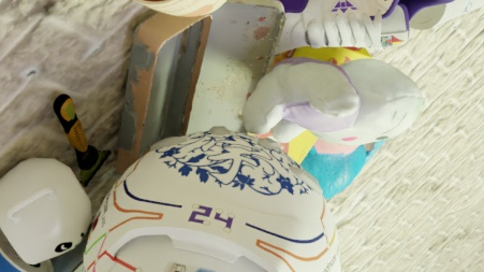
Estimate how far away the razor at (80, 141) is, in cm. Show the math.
Opposite edges: (59, 94), (91, 180)
Physical size parallel to the image plane: about 8.5 cm
Size in pixels = sqrt((91 - 59)^2 + (180 - 94)^2) = 92 px
Focal length: about 980 px
Depth = focal length * physical size / size in pixels = 980 * 8.5 / 92 = 90.5 cm
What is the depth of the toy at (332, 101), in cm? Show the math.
Opposite edges: (245, 101), (423, 105)
Physical size parallel to the image plane: about 17.9 cm
Size in pixels = sqrt((423 - 245)^2 + (105 - 101)^2) = 178 px
Depth = focal length * physical size / size in pixels = 980 * 17.9 / 178 = 98.6 cm
